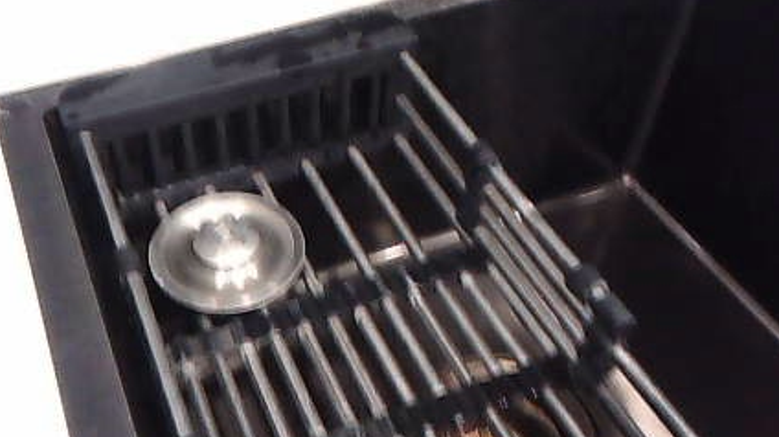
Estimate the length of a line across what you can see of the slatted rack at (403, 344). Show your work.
Actual size ≈ 19.7 cm
Edges: (169, 414), (591, 268)
Size in the image = sqrt((591 - 169)^2 + (414 - 268)^2) = 447 px
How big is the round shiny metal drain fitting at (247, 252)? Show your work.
Actual size ≈ 8.5 cm
Edges: (149, 252), (304, 252)
Size in the image = 304 - 149 = 155 px
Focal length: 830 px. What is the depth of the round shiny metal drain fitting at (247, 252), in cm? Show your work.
Distance from the camera = focal length * actual size / size in the image = 830 * 8.5 / 155 = 45.5 cm
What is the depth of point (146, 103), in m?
0.456
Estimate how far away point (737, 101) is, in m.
0.574
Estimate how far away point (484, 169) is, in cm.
43.3
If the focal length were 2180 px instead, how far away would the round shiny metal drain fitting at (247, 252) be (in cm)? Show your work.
Distance from the camera = focal length * actual size / size in the image = 2180 * 8.5 / 155 = 119.5 cm
